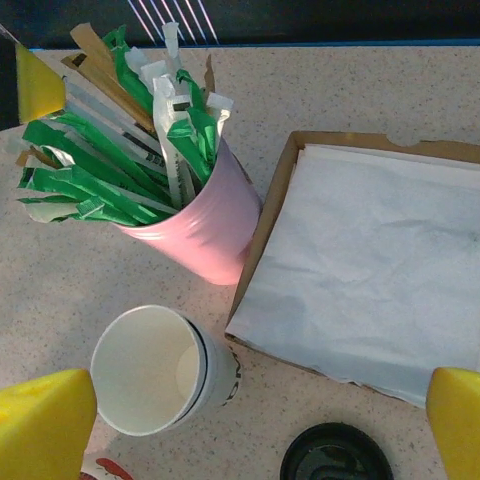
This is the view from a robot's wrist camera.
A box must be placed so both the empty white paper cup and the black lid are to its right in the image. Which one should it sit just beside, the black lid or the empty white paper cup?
the empty white paper cup
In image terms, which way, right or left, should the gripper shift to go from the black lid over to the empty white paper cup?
left
